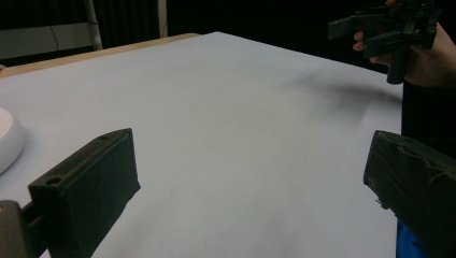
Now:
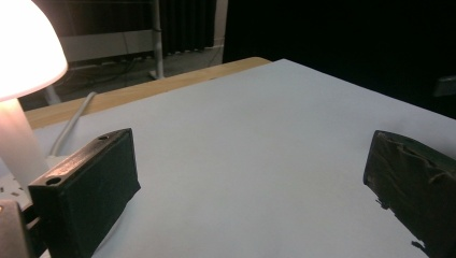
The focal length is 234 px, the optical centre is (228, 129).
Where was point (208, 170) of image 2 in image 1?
[125, 115]
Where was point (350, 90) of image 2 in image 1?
[276, 52]
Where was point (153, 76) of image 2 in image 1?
hidden
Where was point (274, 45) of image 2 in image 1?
[215, 28]
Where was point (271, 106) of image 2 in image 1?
[199, 66]
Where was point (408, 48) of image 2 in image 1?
[328, 18]
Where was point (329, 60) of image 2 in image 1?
[265, 37]
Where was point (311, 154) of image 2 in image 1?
[232, 97]
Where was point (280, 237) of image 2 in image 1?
[192, 157]
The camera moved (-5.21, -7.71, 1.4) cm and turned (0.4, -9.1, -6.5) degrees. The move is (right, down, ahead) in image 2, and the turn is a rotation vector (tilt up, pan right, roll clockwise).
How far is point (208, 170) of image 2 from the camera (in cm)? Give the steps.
Match in image 1: (125, 115)
Lens distortion: small
With the camera's turn undone = (125, 115) rotated by (-0.4, 9.1, 6.5) degrees = (169, 108)
Shift in y = 108 - 170 = -62 px
Pixels from centre = 108 - 129 = -21 px
Depth = (focal length * move down - pixels from centre * move ahead) / shift = (234 * (-7.71) - (-21) * 1.4) / (-62) = (-1804.14 - (-29.4)) / (-62) = -1774.74 / (-62) = 28.6 cm
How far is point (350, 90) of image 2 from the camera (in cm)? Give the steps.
Match in image 1: (276, 52)
Lens distortion: small
With the camera's turn undone = (276, 52) rotated by (-0.4, 9.1, 6.5) degrees = (325, 58)
Shift in y = 58 - 90 = -32 px
Pixels from centre = 58 - 129 = -71 px
Depth = (focal length * move down - pixels from centre * move ahead) / shift = (234 * (-7.71) - (-71) * 1.4) / (-32) = (-1804.14 - (-99.4)) / (-32) = -1704.74 / (-32) = 53.3 cm
